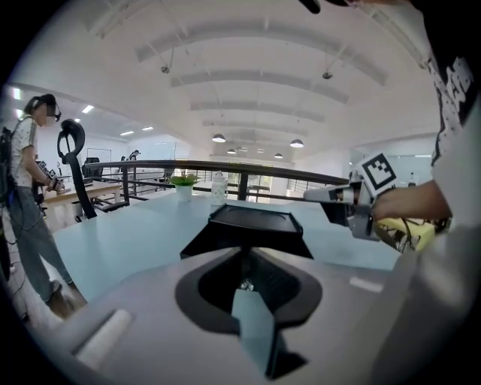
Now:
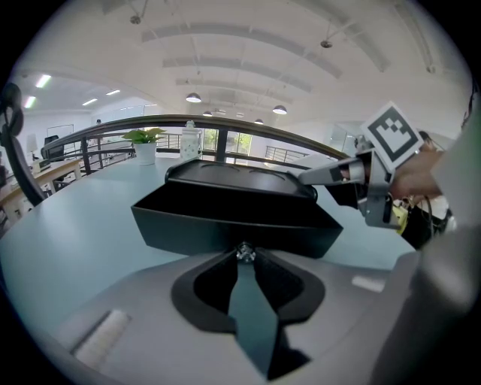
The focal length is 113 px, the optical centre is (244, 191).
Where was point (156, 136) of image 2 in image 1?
[194, 181]
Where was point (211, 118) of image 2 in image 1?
[235, 164]
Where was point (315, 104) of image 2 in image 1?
[329, 133]
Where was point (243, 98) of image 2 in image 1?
[262, 135]
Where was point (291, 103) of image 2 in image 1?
[306, 135]
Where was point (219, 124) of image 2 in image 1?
[241, 169]
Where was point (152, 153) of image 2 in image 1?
[189, 193]
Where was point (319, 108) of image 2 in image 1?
[333, 136]
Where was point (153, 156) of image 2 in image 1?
[190, 196]
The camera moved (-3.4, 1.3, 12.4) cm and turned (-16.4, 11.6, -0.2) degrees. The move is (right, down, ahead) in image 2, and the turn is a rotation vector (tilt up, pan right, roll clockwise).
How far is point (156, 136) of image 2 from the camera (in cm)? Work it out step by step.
Match in image 1: (194, 181)
Lens distortion: too large to triangulate
Depth by eye ≈ 39.9 cm
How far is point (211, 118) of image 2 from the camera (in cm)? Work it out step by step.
Match in image 1: (235, 164)
Lens distortion: too large to triangulate
Depth by eye ≈ 62.7 cm
